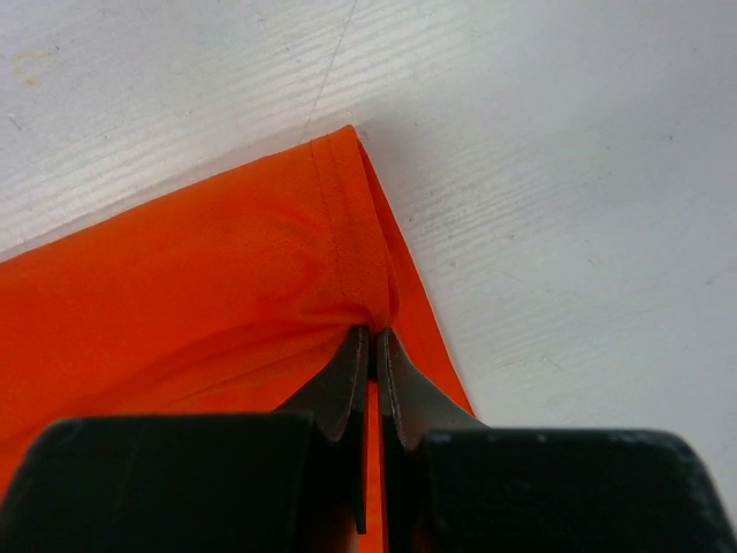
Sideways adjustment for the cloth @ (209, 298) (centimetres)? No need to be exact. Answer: 7 cm left
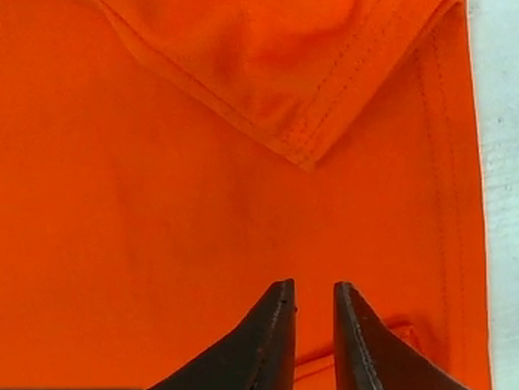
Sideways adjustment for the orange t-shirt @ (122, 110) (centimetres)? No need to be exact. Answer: 7 cm left
